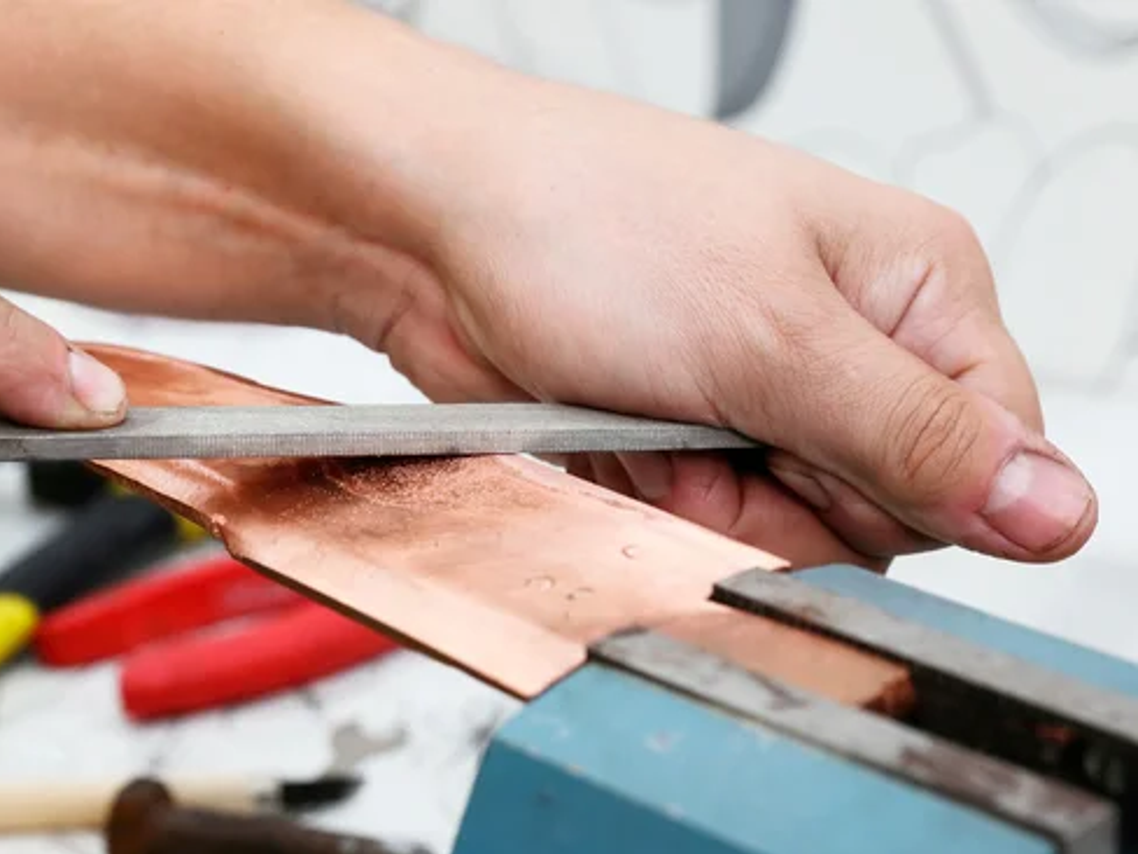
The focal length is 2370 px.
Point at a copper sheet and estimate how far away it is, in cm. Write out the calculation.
Pixel: (481, 549)
Edges: (103, 465), (908, 689)
Size in the image = √((908 − 103)² + (689 − 465)²) = 836 px
Real size ≈ 13.6 cm
Depth = focal length × real size ÷ size in the image = 2370 × 13.6 ÷ 836 = 38.6 cm
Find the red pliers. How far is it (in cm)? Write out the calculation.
Pixel: (204, 640)
Edges: (36, 635), (395, 645)
Size in the image = √((395 − 36)² + (645 − 635)²) = 359 px
Real size ≈ 8.5 cm
Depth = focal length × real size ÷ size in the image = 2370 × 8.5 ÷ 359 = 56.1 cm
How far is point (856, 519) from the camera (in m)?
0.482
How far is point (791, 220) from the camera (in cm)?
47.3
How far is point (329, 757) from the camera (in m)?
0.533
